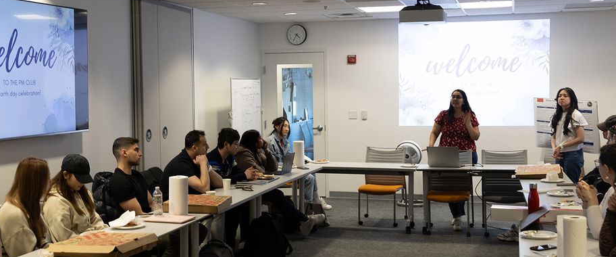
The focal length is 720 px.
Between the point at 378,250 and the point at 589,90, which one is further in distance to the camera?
the point at 589,90

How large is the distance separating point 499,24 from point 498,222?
2.99m

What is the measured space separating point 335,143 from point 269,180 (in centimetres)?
404

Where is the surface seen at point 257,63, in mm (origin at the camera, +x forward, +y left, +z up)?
(10796, 750, 971)

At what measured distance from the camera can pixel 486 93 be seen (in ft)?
32.9

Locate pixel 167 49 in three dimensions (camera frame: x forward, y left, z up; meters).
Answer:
(7.86, 1.53, 0.86)

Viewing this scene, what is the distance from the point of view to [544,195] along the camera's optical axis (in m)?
5.60

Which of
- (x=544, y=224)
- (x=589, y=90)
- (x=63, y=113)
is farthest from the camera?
(x=589, y=90)

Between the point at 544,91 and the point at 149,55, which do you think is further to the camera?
the point at 544,91

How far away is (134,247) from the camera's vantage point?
375 centimetres

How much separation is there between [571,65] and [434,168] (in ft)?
10.7

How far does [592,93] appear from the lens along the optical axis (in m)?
9.60

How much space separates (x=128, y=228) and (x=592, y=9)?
7.06 metres

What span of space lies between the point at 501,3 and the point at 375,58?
2.37 m

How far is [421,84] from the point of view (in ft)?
33.6

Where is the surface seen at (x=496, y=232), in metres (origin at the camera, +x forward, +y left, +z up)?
(7.56, -1.97, -1.09)

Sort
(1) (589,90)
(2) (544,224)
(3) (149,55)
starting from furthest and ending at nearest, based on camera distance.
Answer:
(1) (589,90), (3) (149,55), (2) (544,224)

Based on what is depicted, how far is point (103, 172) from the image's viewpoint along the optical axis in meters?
6.33

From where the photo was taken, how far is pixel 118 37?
706 cm

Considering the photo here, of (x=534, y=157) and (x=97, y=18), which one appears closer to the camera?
(x=97, y=18)

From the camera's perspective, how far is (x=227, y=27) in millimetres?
9673

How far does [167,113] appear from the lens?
787 cm

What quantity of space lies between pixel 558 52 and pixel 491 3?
1781mm
